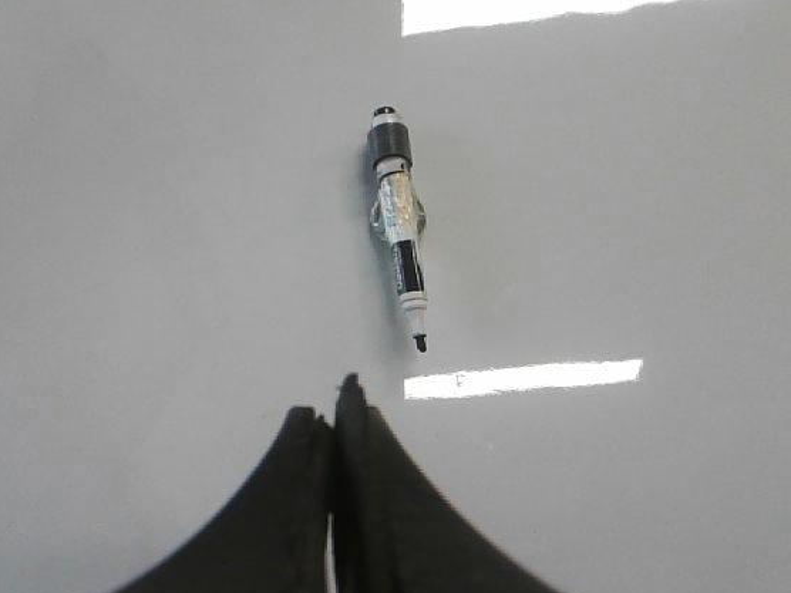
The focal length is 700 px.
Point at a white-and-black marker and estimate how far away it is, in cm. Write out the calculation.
Position in the image: (397, 215)
Endpoints: (392, 108), (402, 309)
Size in the image = √((402 − 392)² + (309 − 108)²) = 201 px
Real size ≈ 11.4 cm
Depth = focal length × real size / size in the image = 700 × 11.4 / 201 = 39.7 cm
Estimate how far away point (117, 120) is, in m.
0.416
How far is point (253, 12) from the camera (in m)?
0.427
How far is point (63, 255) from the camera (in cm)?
39.9
